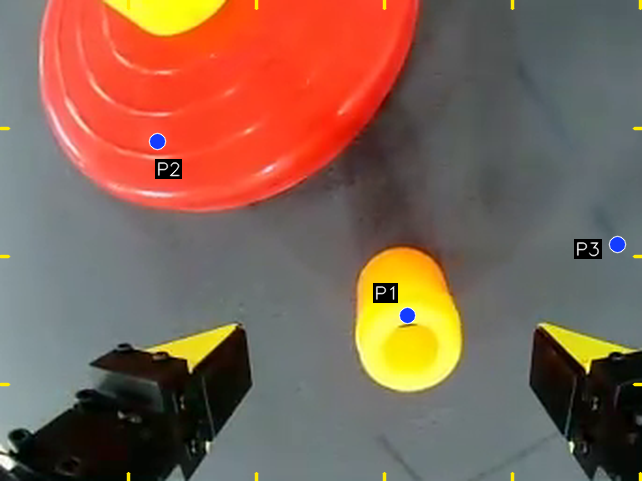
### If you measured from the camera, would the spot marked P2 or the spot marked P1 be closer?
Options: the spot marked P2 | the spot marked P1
the spot marked P1

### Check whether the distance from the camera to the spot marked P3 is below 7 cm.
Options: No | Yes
No

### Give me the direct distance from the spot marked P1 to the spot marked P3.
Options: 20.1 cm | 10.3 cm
10.3 cm

